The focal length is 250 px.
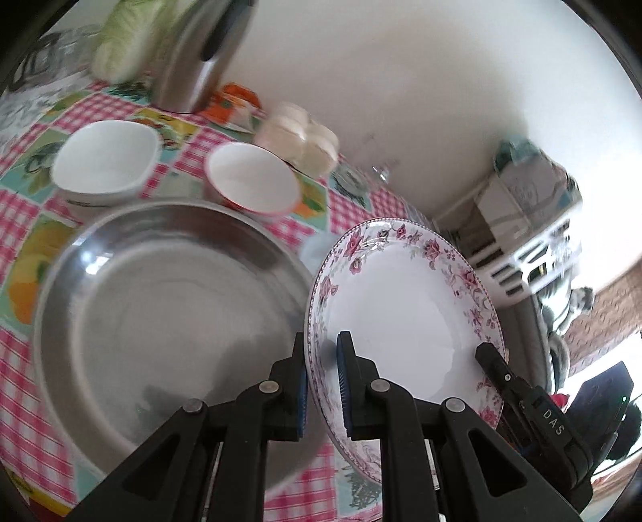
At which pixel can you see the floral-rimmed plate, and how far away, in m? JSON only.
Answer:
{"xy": [405, 305], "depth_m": 0.172}

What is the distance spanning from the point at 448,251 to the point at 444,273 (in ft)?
0.061

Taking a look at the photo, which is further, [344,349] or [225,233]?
[225,233]

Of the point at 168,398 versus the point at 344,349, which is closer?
the point at 344,349

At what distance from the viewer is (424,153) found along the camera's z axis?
1.884 feet

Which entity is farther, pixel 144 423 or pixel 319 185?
pixel 319 185

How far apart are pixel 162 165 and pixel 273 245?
191 mm

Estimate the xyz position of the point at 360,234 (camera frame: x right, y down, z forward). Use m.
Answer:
(0.025, -0.026, 0.152)

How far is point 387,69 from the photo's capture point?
387 mm

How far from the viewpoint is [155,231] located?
6.77 inches

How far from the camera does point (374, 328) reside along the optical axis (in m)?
0.153

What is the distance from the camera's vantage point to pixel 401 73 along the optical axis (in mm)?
393

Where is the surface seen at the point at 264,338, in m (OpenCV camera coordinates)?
(-0.047, 0.052, 0.199)

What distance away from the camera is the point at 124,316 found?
139 millimetres

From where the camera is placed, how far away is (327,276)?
0.132 m

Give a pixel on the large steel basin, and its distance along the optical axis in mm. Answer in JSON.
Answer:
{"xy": [168, 305], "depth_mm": 166}

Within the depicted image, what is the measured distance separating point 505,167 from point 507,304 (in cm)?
48.8

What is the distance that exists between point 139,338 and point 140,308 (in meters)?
0.024

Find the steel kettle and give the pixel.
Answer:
[204, 52]

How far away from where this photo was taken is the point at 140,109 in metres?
0.243
